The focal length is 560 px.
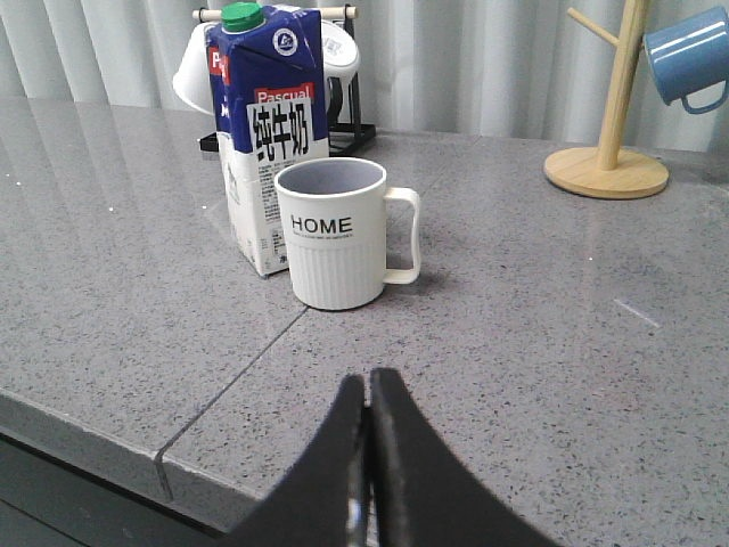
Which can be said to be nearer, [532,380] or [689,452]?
[689,452]

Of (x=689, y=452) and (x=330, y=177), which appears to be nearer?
(x=689, y=452)

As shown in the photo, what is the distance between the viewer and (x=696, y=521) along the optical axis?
26.1 centimetres

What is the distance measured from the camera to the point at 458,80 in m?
0.818

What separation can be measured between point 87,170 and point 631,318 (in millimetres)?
679

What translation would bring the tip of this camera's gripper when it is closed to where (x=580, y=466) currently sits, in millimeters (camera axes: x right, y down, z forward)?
(110, 74, 175)

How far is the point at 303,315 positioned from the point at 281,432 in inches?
4.61

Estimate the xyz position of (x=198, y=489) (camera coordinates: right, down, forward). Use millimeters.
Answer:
(-88, 124, 306)

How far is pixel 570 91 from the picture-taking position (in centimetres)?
75.7

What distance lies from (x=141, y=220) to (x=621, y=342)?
1.556ft

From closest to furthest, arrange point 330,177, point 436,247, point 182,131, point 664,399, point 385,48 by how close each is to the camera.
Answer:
point 664,399
point 330,177
point 436,247
point 385,48
point 182,131

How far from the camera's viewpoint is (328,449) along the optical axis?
84 millimetres

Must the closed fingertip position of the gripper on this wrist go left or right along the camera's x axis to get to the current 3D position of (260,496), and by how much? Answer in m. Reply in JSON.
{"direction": "left", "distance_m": 0.054}

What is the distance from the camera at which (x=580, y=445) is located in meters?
0.304

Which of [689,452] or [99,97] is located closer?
[689,452]

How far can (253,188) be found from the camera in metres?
0.438

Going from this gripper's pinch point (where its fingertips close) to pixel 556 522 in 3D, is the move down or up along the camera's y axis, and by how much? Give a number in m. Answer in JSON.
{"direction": "down", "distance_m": 0.091}

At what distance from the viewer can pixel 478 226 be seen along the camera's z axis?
0.545 meters

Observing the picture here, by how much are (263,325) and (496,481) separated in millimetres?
203

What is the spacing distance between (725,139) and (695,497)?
0.590 meters

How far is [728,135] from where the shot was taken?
0.706m

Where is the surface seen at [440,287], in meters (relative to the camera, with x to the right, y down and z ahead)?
(0.063, 0.022, 0.450)

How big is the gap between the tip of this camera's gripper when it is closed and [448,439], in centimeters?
21.2

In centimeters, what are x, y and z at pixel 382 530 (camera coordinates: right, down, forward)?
(0.3, 4.4, 9.2)

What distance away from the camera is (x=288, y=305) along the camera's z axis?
0.437m

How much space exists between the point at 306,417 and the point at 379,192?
0.161 meters

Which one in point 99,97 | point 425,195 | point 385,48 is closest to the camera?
point 425,195
